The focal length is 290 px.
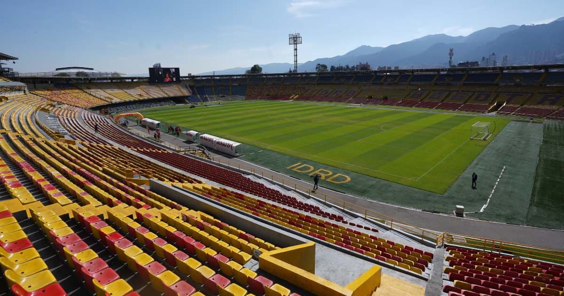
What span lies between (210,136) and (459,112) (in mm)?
53116

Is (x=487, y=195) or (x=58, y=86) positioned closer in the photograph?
(x=487, y=195)

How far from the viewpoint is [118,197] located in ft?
43.2

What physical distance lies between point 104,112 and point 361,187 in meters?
62.0

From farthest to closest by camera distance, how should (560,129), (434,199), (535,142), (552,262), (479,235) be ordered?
(560,129)
(535,142)
(434,199)
(479,235)
(552,262)

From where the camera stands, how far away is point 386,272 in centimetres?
989

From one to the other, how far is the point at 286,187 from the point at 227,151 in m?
12.7

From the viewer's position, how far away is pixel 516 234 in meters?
16.3

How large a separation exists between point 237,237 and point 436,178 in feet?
69.3

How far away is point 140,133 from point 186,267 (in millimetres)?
43029

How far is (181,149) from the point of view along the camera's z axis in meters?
36.5

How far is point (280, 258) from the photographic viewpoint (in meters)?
8.51

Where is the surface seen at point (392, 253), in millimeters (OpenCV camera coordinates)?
(4473, 4283, 11617)

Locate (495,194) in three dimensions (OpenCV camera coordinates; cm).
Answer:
(1599, 347, 2156)

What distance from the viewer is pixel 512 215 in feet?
60.4

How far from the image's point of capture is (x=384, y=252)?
456 inches

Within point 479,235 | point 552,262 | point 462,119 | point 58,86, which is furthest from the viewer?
point 58,86

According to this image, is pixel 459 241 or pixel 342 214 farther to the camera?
pixel 342 214

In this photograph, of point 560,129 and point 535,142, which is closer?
point 535,142

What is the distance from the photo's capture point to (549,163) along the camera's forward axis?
27766mm

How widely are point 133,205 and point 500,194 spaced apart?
24.6m

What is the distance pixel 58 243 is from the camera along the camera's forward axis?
7496 mm

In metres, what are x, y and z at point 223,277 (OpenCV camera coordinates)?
(-1.41, 3.15, 6.98)
